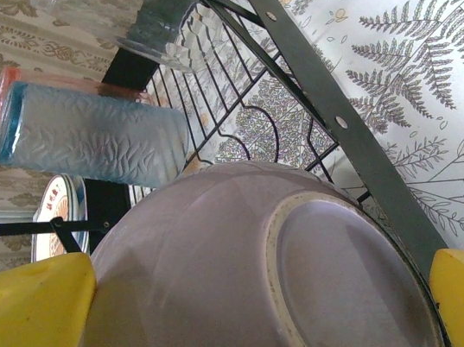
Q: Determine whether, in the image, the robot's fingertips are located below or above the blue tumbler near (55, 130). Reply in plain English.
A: In the image, the robot's fingertips are below the blue tumbler near (55, 130).
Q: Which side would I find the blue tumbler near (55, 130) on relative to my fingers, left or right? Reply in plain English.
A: Looks like left.
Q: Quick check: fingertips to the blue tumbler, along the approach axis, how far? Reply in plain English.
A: About 0.164 metres along the axis.
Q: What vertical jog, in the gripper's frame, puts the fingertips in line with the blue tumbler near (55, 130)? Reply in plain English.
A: Move the gripper 0.029 metres down.
